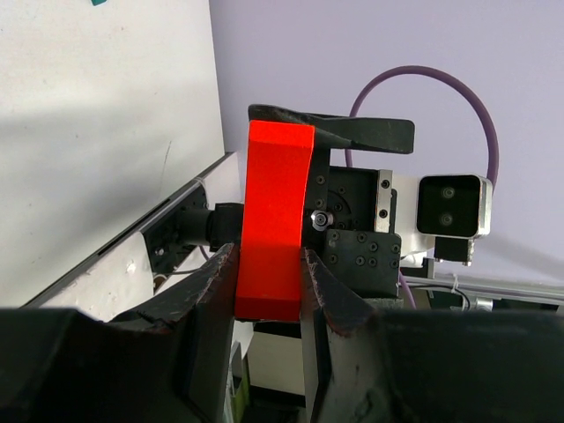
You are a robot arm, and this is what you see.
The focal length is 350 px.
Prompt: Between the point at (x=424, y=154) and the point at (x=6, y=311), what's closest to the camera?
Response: The point at (x=6, y=311).

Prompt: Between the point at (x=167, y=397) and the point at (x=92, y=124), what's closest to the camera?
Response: The point at (x=167, y=397).

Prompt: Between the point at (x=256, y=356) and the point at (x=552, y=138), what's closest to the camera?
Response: The point at (x=552, y=138).

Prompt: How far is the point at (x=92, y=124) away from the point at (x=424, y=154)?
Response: Roughly 608 mm.

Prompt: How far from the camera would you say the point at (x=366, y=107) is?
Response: Roughly 706 mm.

